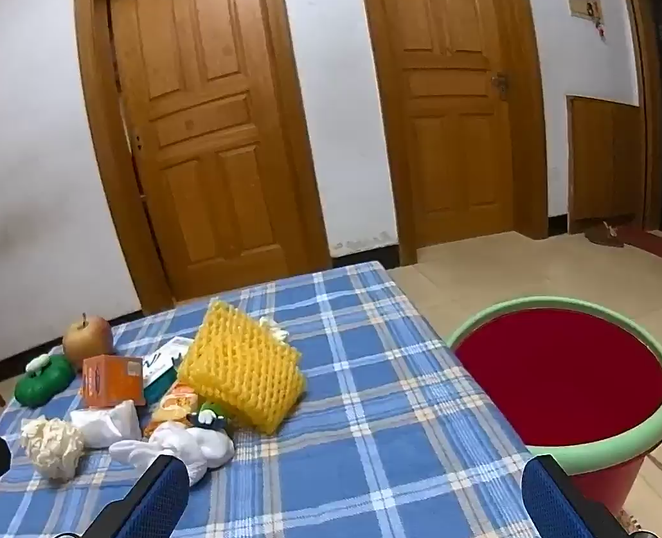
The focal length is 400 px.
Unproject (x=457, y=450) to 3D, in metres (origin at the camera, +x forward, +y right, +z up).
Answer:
(0.224, 0.081, -0.114)

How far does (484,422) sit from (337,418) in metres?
0.11

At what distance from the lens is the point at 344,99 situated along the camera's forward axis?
174.5 centimetres

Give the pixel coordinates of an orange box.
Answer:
(111, 381)

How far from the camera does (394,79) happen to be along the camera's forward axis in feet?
5.79

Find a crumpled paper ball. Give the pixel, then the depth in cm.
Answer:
(53, 442), 24.1 cm

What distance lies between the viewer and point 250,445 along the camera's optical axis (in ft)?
0.87

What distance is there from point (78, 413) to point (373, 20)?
6.365 ft

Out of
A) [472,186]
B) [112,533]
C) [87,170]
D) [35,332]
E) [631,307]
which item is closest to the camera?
[112,533]

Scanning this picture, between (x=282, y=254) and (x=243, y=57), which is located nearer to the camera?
(x=243, y=57)

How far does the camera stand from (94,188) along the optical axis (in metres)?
1.62

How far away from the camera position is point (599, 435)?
38.0 cm

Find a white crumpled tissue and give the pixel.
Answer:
(182, 450)

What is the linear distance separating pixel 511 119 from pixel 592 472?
237.5cm

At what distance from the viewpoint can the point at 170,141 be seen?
1896 millimetres

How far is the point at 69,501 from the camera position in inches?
8.83

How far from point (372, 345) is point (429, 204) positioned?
1984mm

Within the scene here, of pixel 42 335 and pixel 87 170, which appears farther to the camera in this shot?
pixel 42 335

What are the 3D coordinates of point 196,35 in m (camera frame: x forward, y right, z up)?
(1.713, -0.695, 1.238)

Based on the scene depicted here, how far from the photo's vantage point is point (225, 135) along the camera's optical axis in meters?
1.92

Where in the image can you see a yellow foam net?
[246,368]
